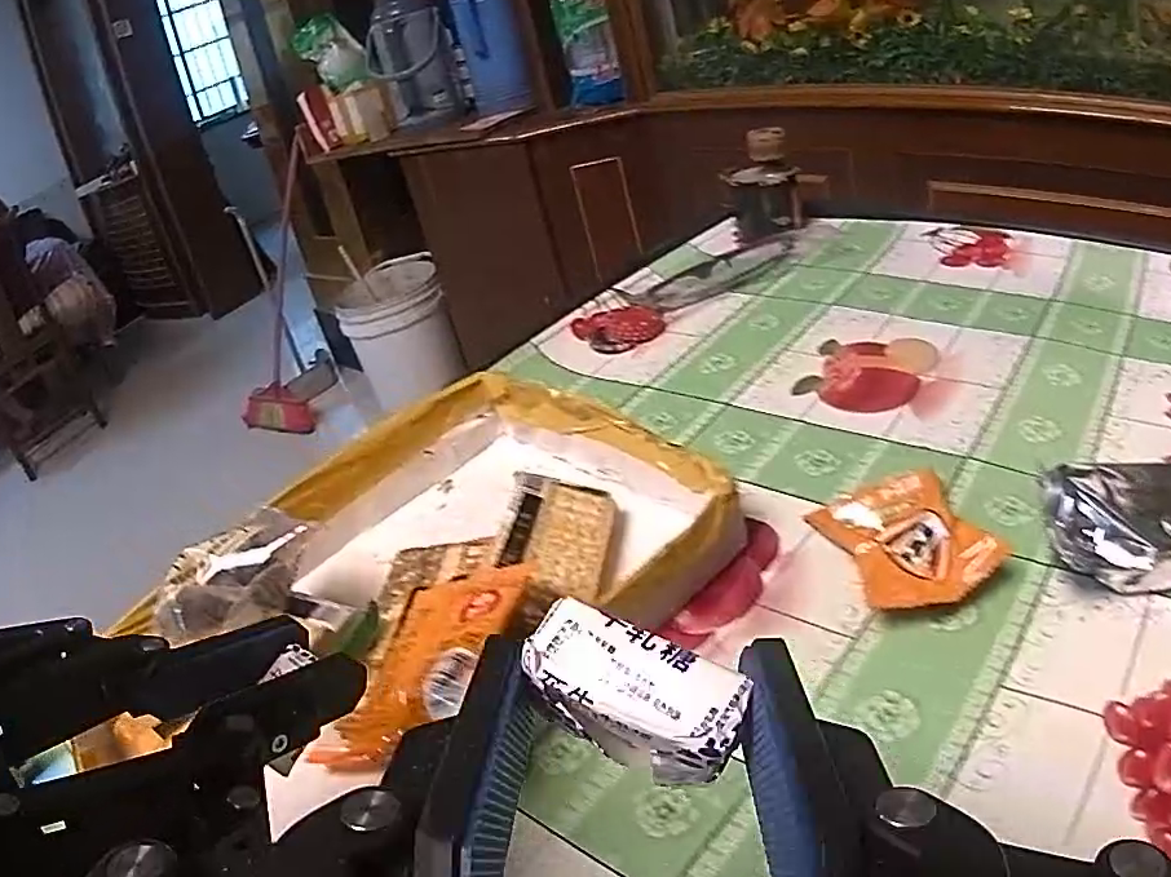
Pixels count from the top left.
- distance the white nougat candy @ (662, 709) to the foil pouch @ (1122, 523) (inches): 10
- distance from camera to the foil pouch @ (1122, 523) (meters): 0.27
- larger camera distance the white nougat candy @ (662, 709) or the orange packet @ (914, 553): orange packet
